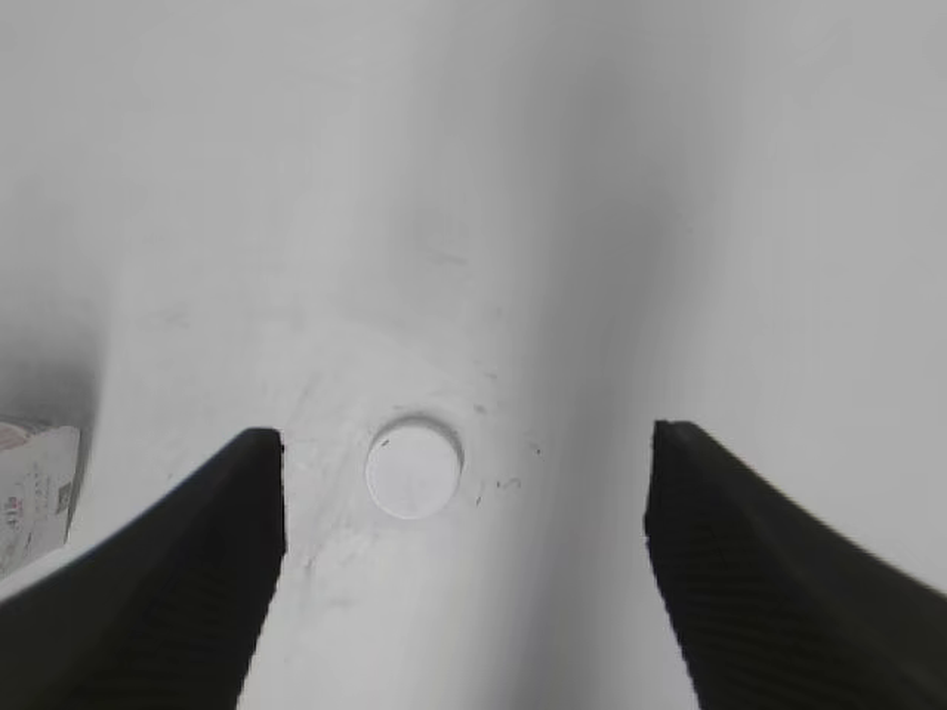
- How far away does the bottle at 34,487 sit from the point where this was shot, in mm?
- roughly 266 mm
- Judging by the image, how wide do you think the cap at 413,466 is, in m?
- roughly 0.040 m
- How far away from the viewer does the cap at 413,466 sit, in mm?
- roughly 303 mm
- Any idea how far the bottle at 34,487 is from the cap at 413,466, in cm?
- roughly 13.9 cm
